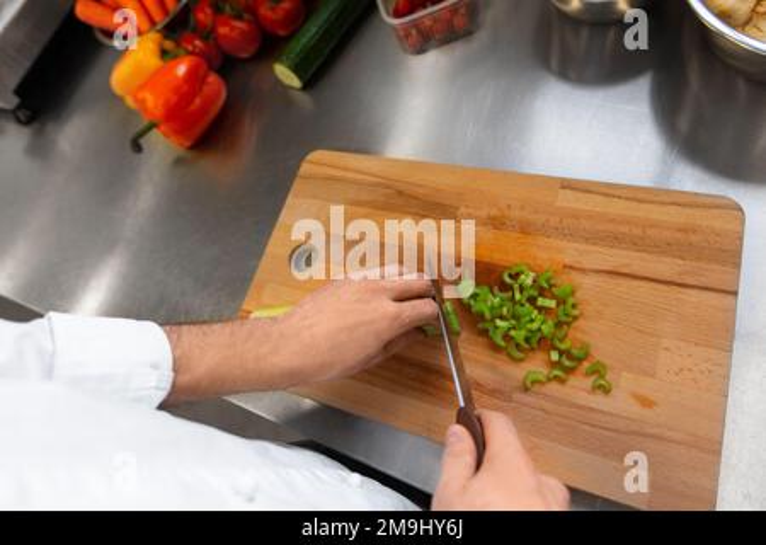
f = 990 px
Tell me which of the yellow bell pepper at <137, 67> and the wooden cutting board is more distant from the lens. -> the yellow bell pepper
Which is farther out, the knife or the orange bell pepper at <179, 101>? -> the orange bell pepper
For this image, determine the depth of the white cuff. Give it in cm. -> approx. 78.5 centimeters
Report the depth value at the red tomato at <237, 36>. Give it in cm. -> approx. 109.7 centimeters
Is the surface at <743, 297> less than 53 centimeters away from where the picture was taken? Write 1 for yes and 0 for no. -> 0
The surface at <564, 435> further away than the surface at <569, 87>? Write 1 for yes and 0 for no. -> 0
